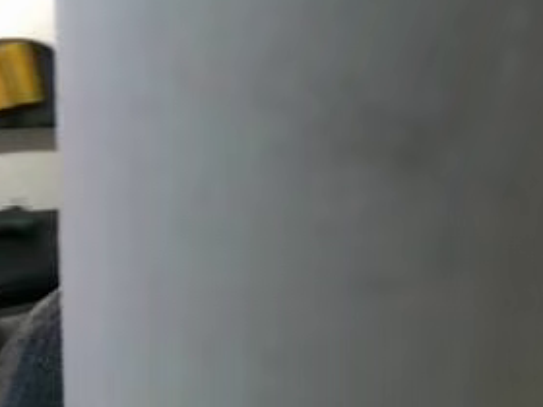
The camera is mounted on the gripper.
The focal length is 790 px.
Next, the distance between point (528, 88) and the point near (383, 185).
=> It comes to 0.5 in.
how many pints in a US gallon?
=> 8 pints
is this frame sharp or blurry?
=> It's blurry, with soft detail across most of the frame.
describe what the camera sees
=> A plain grey surface fills most of the view, with a narrow strip at the left edge showing something yellow, some dark objects and a bit of bluish-grey fabric.
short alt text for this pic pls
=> Blurry grey surface blocking most of the view
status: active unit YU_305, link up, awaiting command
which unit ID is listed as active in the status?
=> The active unit is YU_305.
Determine the distance from point (0, 400) to point (476, 86).
=> The distance is about 1.7 in.
What's the range from the camera to point (359, 285)?
=> That's 2.2 in.
Give me the range from the camera to the point near (383, 185).
=> It's about 2.2 in away.
